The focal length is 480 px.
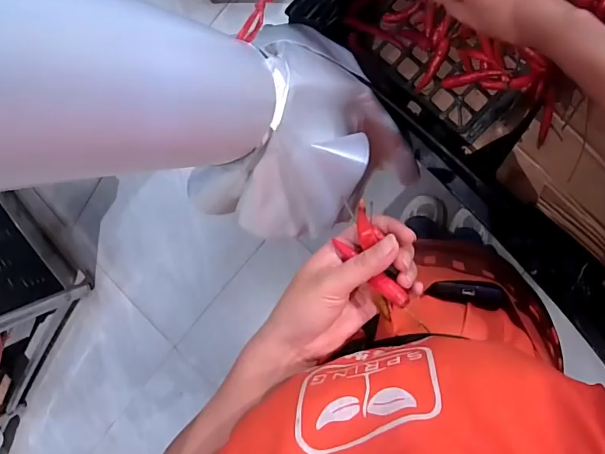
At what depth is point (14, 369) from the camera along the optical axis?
1.888 m

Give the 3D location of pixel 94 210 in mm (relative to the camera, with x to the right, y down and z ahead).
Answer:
(-769, -82, 1658)

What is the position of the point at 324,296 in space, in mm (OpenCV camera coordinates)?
(15, 47, 325)

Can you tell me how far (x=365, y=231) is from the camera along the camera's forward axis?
33.9 cm

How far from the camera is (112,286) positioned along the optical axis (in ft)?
5.460

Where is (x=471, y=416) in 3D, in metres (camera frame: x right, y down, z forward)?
(0.087, 0.095, 0.220)

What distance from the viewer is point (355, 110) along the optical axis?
432mm

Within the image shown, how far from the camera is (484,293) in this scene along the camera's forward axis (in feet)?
1.389

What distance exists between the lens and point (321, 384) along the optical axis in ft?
0.946

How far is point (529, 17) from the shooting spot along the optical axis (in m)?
0.313

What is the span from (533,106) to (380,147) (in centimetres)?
16.9

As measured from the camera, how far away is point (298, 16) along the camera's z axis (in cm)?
40.7

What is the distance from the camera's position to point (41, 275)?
1567mm

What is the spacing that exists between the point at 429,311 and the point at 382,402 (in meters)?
0.185
